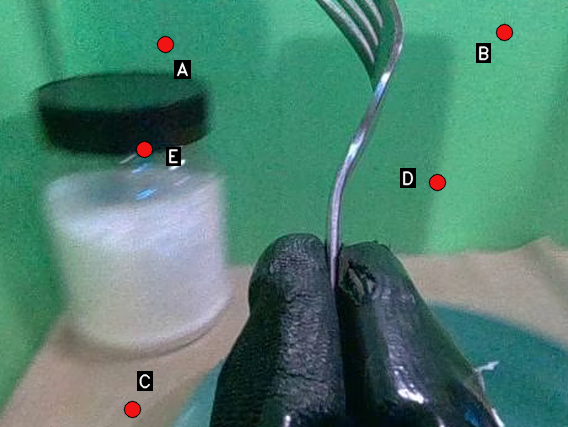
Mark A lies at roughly 0.33 m from the camera.
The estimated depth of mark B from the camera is 0.35 m.
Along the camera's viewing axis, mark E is 0.26 m out.
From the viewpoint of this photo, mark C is 0.27 m away.
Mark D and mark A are 0.22 m apart.
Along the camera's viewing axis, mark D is 0.39 m out.
